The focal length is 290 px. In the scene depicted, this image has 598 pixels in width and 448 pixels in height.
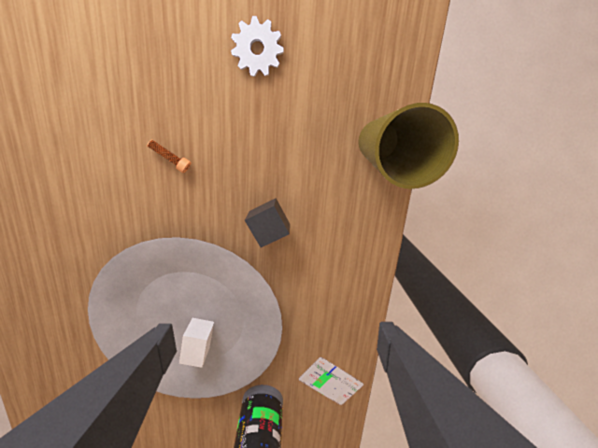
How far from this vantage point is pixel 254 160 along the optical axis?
0.335 m

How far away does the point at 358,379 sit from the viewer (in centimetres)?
44.3

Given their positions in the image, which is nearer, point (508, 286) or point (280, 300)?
point (280, 300)

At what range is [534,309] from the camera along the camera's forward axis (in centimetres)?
130.6

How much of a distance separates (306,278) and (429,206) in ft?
3.018

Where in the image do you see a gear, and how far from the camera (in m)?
[252,36], 0.289 m

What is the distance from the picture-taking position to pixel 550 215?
1163 millimetres

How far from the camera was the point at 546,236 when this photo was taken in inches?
46.94

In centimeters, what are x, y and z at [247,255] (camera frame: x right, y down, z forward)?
(-6.7, 4.0, 37.4)

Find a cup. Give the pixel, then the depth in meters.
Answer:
(411, 145), 0.294 meters

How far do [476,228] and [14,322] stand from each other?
1360 millimetres

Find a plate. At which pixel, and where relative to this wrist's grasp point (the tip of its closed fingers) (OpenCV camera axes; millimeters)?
[182, 297], offset (-144, 42, 245)

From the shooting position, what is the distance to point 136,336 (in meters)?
0.404

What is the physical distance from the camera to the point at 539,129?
1056mm

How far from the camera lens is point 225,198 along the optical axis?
349 millimetres

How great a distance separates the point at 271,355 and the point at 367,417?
4.689 feet

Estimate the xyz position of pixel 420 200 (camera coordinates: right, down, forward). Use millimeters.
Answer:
(472, -93, 1135)

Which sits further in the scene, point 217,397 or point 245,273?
point 217,397

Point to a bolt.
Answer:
(170, 156)

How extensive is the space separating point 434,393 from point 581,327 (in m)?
1.816

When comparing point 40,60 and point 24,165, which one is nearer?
point 40,60

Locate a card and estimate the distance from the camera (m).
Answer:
[331,381], 0.442 m

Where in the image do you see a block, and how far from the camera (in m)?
(196,343), 0.368 m
